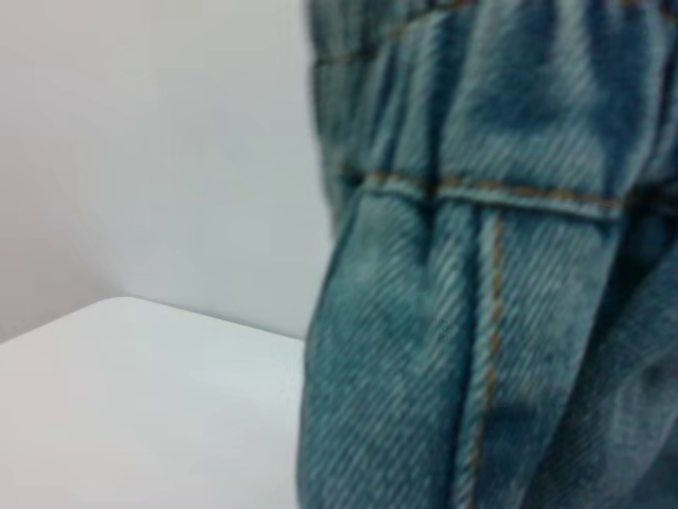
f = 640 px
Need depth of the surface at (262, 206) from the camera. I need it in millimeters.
507 millimeters.
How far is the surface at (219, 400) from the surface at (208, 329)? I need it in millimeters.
123 millimeters.
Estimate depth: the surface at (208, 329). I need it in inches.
23 inches.
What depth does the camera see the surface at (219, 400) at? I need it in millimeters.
465 millimeters.
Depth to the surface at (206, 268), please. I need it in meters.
0.57 meters.
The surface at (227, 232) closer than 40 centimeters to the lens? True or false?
False.
